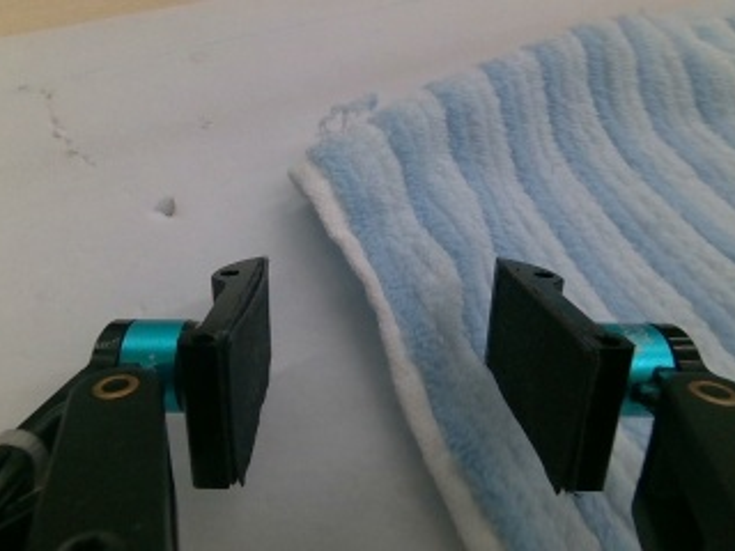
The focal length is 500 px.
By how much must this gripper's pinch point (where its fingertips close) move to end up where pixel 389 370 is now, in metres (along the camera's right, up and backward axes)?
(0.003, -0.014, -0.001)

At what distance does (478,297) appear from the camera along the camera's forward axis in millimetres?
106

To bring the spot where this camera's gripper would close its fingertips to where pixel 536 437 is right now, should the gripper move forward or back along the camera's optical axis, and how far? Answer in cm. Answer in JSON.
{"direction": "back", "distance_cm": 3.4}

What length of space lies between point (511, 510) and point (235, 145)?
11.8 centimetres

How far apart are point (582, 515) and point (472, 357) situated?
0.031 m

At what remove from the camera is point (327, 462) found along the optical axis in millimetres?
102

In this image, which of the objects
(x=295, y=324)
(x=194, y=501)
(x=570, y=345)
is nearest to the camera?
(x=570, y=345)

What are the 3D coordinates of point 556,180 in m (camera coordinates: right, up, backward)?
(0.057, 0.029, -0.154)

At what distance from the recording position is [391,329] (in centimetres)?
10.8

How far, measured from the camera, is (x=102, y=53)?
16.3 cm

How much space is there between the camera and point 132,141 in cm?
14.3

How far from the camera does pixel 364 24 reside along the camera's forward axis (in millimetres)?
187

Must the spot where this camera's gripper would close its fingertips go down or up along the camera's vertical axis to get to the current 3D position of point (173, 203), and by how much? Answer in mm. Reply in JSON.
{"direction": "up", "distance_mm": 27}

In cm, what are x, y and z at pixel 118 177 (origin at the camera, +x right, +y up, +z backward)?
(-7.0, 2.7, -13.6)

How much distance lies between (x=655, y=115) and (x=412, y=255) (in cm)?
12.0

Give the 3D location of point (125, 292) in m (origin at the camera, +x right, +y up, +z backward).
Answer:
(-0.059, -0.004, -0.117)

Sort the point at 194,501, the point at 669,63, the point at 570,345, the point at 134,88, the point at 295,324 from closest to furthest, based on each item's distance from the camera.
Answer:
the point at 570,345 < the point at 194,501 < the point at 295,324 < the point at 134,88 < the point at 669,63

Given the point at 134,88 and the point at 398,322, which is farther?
the point at 134,88

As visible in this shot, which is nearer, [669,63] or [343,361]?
[343,361]

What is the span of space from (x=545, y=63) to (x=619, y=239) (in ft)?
0.205

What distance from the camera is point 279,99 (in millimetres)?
160

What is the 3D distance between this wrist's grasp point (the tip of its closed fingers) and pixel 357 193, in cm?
2.7

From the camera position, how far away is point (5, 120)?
0.466ft

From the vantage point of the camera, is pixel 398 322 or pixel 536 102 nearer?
pixel 398 322

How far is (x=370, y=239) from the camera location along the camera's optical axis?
0.373 feet

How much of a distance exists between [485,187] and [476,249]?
0.034 metres

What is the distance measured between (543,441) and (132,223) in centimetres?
10.9
